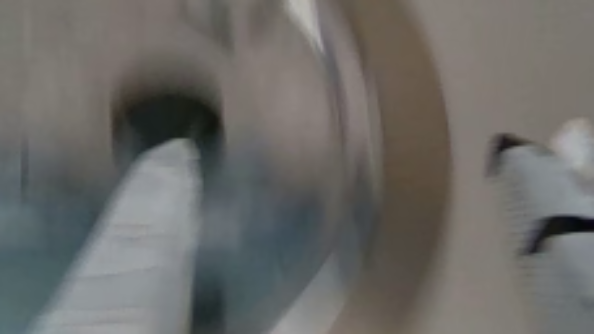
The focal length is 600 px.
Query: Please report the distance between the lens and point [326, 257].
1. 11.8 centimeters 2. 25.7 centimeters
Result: 2. 25.7 centimeters
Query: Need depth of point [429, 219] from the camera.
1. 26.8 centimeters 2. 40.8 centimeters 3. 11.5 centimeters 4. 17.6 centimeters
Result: 1. 26.8 centimeters
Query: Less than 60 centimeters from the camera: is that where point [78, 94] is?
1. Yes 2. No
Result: 1. Yes
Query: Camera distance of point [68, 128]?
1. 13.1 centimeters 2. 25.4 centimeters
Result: 2. 25.4 centimeters
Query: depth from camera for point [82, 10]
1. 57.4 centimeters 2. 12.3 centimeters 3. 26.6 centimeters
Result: 3. 26.6 centimeters
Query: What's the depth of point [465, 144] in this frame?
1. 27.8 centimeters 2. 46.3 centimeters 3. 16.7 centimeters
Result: 1. 27.8 centimeters
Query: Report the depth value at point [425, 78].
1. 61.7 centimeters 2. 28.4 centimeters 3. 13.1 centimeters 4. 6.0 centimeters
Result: 2. 28.4 centimeters
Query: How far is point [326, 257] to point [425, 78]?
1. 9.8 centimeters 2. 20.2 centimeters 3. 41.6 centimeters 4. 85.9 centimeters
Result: 1. 9.8 centimeters
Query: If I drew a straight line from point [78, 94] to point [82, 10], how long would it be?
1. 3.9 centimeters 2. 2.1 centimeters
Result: 1. 3.9 centimeters
